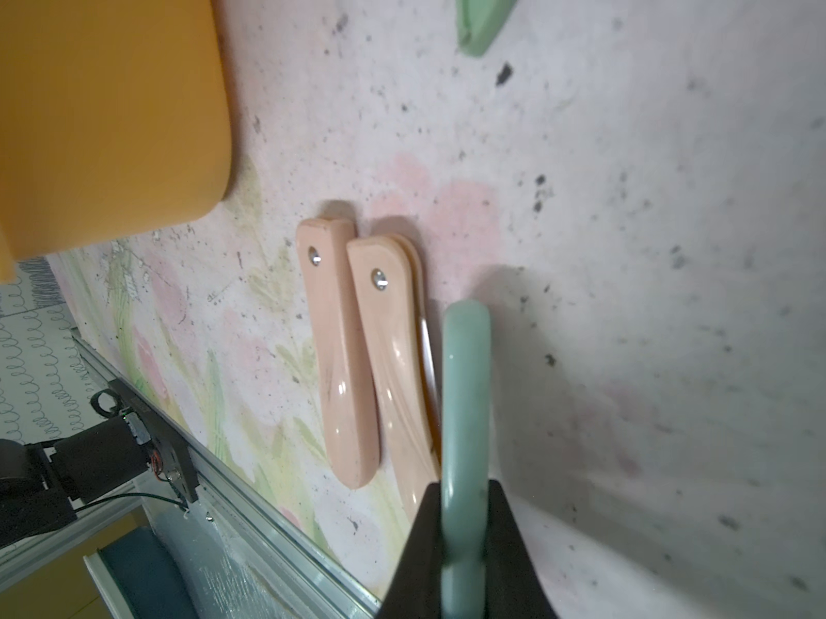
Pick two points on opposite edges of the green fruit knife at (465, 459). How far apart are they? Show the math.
True size ≈ 1.1 cm
Opposite edges: (442, 459), (489, 459)
Apparent size = 489 - 442 = 47 px
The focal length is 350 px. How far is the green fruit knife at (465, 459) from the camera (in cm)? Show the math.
Depth = focal length · true size / apparent size = 350 · 1.1 / 47 = 8.2 cm
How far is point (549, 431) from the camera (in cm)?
8.9
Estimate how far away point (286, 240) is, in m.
0.130
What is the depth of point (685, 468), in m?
0.072
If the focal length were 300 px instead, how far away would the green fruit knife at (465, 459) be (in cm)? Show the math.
Depth = focal length · true size / apparent size = 300 · 1.1 / 47 = 7.0 cm
